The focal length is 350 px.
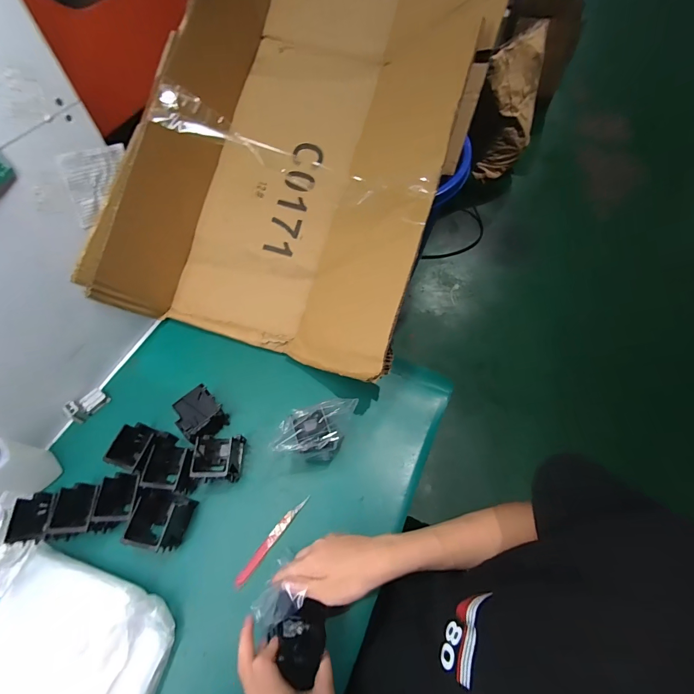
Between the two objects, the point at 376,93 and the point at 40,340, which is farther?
the point at 376,93

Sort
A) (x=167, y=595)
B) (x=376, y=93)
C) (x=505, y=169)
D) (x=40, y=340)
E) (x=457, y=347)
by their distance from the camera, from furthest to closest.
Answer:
(x=505, y=169) > (x=457, y=347) > (x=376, y=93) > (x=40, y=340) > (x=167, y=595)

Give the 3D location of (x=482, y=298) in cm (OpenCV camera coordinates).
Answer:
(63.3, -22.8, 165.0)

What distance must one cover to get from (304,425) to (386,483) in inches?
6.40

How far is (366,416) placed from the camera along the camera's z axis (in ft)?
2.05

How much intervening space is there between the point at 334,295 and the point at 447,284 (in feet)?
3.68

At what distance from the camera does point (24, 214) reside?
46.5 cm

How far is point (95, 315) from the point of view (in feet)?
2.07

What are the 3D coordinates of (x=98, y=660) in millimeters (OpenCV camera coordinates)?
(-302, 382, 430)

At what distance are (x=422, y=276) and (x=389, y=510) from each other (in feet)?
4.24

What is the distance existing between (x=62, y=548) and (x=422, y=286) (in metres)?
1.47

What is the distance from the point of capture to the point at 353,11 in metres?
0.76

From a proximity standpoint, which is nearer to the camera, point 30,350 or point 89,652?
point 89,652

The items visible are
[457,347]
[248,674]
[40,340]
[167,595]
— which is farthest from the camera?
[457,347]

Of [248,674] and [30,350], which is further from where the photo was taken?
[30,350]

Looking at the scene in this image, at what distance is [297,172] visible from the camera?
2.392 ft

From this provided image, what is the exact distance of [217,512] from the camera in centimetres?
56.1

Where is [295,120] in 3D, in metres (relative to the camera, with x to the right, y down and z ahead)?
(-0.108, -0.481, 0.751)

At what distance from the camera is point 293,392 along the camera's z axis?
2.185 ft

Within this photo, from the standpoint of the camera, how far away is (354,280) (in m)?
0.65

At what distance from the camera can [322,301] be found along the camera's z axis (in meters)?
0.69

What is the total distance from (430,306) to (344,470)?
1.06m

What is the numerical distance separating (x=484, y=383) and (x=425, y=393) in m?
0.85
